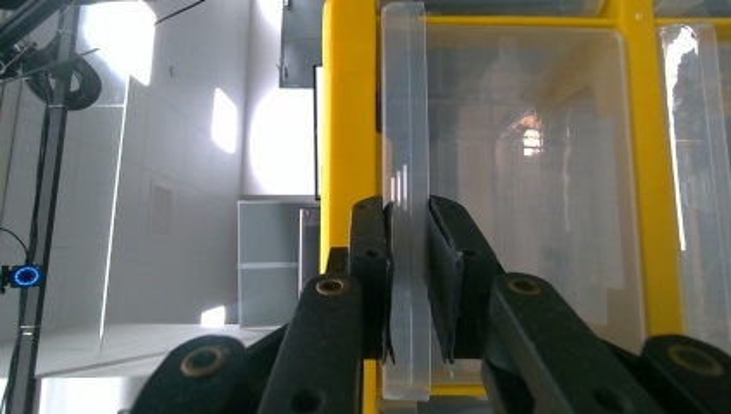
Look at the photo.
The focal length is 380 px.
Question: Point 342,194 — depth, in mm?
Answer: around 113 millimeters

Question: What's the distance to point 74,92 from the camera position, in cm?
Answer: around 136.4 centimeters

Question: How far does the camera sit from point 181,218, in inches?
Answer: around 110.5 inches

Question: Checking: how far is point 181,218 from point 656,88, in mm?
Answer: around 3080 millimeters

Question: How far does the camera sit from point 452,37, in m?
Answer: around 0.114 meters

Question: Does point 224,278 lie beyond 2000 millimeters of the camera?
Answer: yep

